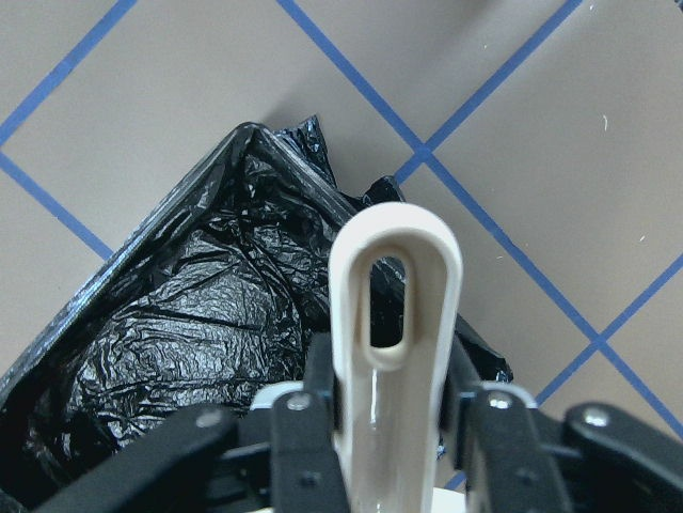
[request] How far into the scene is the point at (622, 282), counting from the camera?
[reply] Approx. 0.442 m
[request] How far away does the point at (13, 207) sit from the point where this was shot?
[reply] Approx. 0.380 m
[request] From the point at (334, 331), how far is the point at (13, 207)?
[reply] Approx. 0.359 m
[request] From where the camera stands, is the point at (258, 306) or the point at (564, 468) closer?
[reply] The point at (564, 468)
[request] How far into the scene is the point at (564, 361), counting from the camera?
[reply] Approx. 0.443 m
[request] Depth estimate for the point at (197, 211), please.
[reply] Approx. 0.358 m
